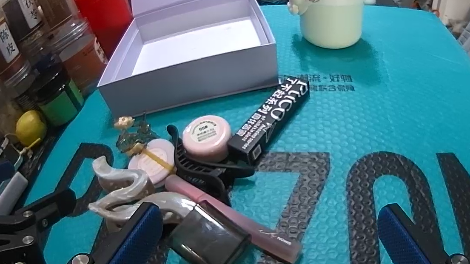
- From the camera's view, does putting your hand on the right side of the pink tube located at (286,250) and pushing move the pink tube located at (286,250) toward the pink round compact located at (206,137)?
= yes
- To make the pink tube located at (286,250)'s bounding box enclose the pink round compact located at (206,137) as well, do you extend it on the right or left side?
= left
